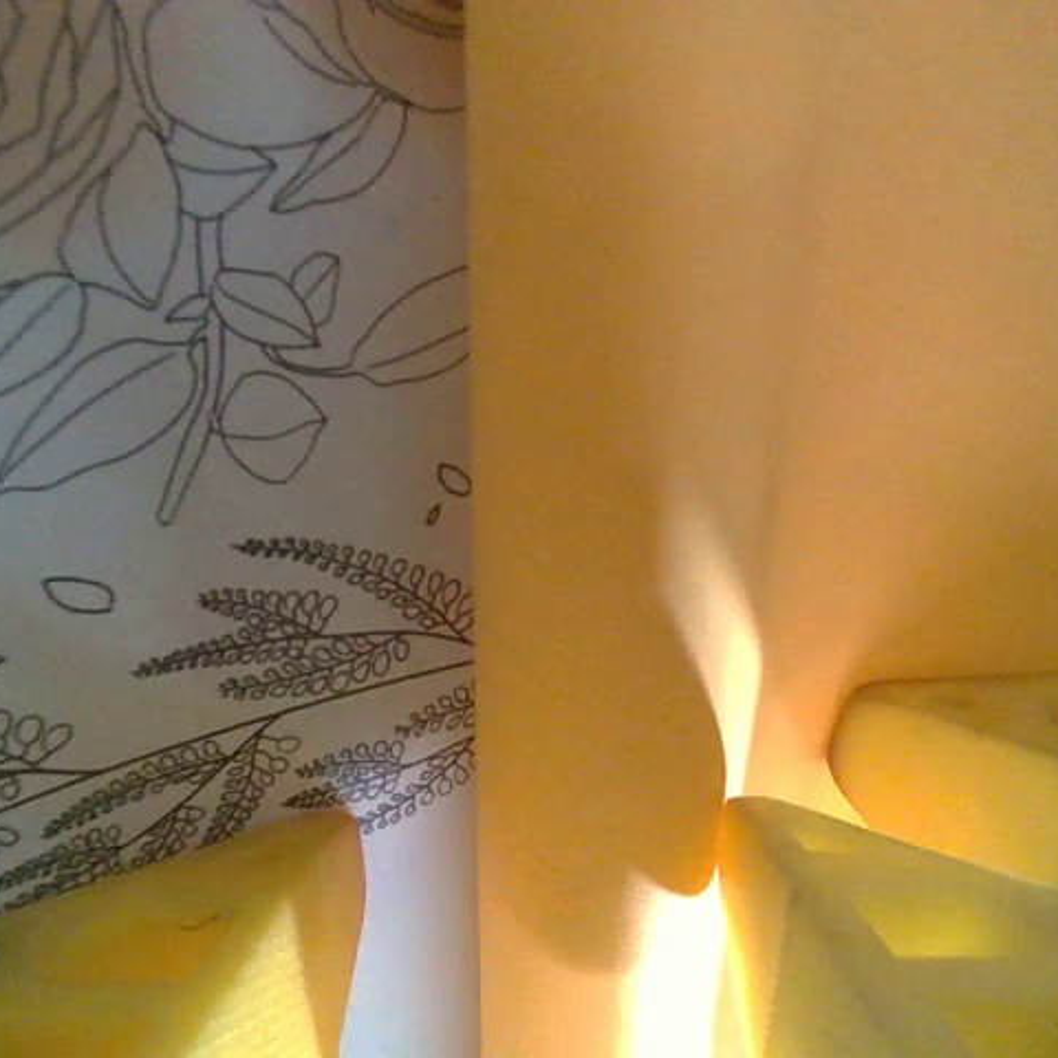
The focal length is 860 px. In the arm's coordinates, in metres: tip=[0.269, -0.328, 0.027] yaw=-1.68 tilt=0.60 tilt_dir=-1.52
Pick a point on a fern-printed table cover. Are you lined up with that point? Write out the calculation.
Fern-printed table cover: pixel (142, 486)
Going straight down, the gripper lands at: (503, 808)
Error right in the image ≈ -0.032 m
Error up in the image ≈ 0.044 m
Image right, in the arm's axes = (cos(yaw), sin(yaw)) = (cos(-1.68), sin(-1.68)) = (-0.109, -0.994)
Image up, in the arm's axes = (-sin(yaw), cos(yaw)) = (0.994, -0.109)
Move = error right × image right + error up × image up = -0.032 × (-0.109, -0.994) + 0.044 × (0.994, -0.109) = (0.047, 0.027) m
Goal = tip + move = (0.269, -0.328) + (0.047, 0.027) = (0.316, -0.301) m
Length of the move = √(0.047² + 0.027²) = 0.054 m
Lined up (within 0.02 m)? 0.054 ≥ 0.02, so no
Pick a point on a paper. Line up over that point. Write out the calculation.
Paper: pixel (836, 307)
Going straight down, the gripper lands at: (503, 808)
Error right in the image ≈ 0.038 m
Error up in the image ≈ 0.054 m
Image right, in the arm's axes = (cos(yaw), sin(yaw)) = (cos(-1.68), sin(-1.68)) = (-0.109, -0.994)
Image up, in the arm's axes = (-sin(yaw), cos(yaw)) = (0.994, -0.109)
Move = error right × image right + error up × image up = 0.038 × (-0.109, -0.994) + 0.054 × (0.994, -0.109) = (0.050, -0.044) m
Goal = tip + move = (0.269, -0.328) + (0.050, -0.044) = (0.319, -0.372) m
Length of the move = √(0.050² + (-0.044)²) = 0.067 m
Lined up already (within 0.02 m)? 0.067 ≥ 0.02, so no
